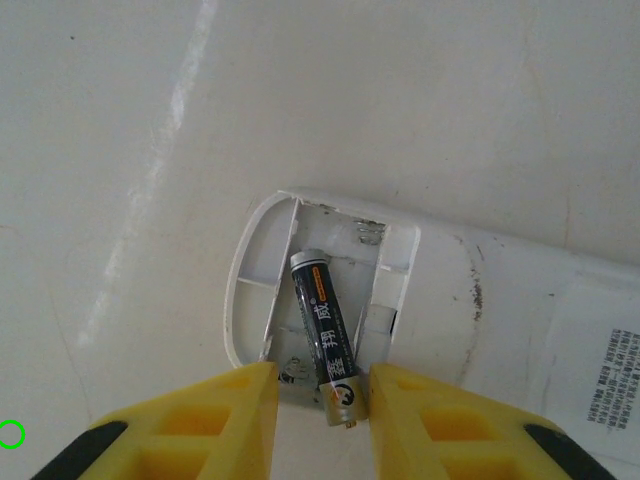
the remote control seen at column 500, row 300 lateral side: Right
